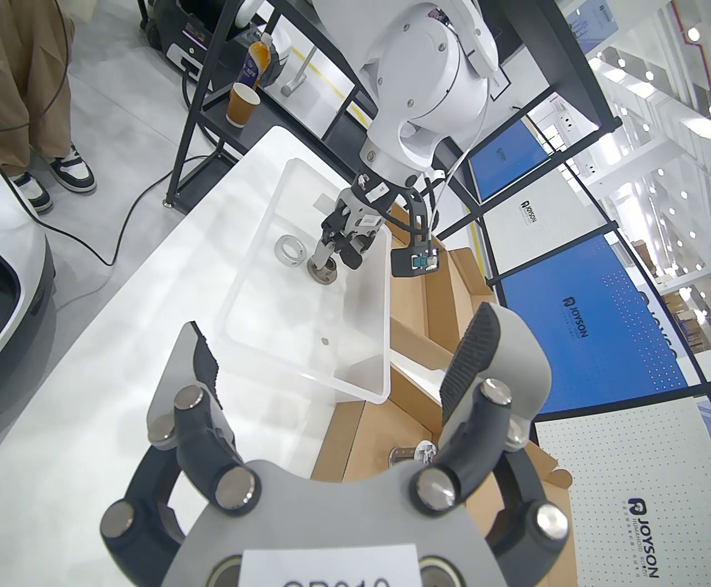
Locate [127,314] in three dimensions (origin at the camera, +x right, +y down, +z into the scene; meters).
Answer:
(-0.210, 0.018, 0.246)

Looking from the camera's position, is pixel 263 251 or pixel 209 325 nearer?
pixel 209 325

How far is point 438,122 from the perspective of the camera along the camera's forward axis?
0.243 m

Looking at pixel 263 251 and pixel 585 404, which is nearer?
pixel 263 251

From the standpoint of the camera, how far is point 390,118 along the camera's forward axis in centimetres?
25.2

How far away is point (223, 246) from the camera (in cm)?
33.9

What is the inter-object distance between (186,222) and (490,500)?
0.539 metres

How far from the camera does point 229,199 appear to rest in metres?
0.374

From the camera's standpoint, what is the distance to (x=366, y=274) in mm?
410

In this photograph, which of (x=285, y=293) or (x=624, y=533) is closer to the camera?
(x=285, y=293)

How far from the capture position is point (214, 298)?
0.306 meters

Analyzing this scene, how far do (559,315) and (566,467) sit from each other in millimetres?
1071

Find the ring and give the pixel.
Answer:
[290,247]

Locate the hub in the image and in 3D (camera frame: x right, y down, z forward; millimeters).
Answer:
(323, 273), at (-41, -32, 419)

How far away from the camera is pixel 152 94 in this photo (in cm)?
122.3

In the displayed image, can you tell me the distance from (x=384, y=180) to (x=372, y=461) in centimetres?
34.6

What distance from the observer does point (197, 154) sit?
48.78 inches

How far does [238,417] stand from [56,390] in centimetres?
14.9

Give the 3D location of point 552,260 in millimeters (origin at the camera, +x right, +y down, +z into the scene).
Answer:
(1782, -303, 2252)
